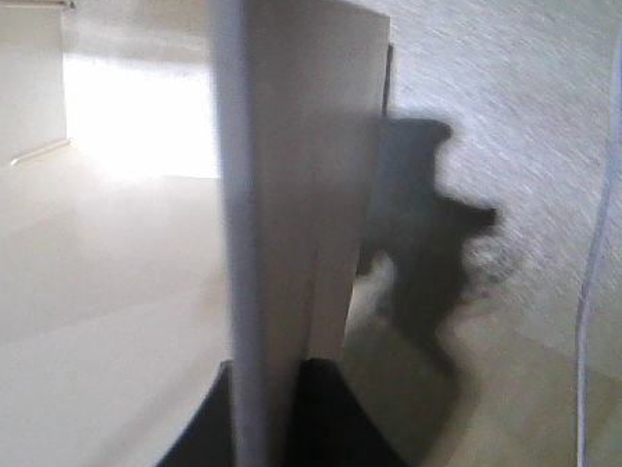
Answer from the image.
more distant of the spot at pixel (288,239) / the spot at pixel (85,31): spot at pixel (85,31)
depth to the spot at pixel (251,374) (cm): 9.5
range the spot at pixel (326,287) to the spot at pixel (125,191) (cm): 41.8
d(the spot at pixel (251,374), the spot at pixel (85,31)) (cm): 60.8
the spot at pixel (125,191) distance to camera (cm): 56.7
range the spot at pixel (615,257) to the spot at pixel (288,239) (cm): 64.0
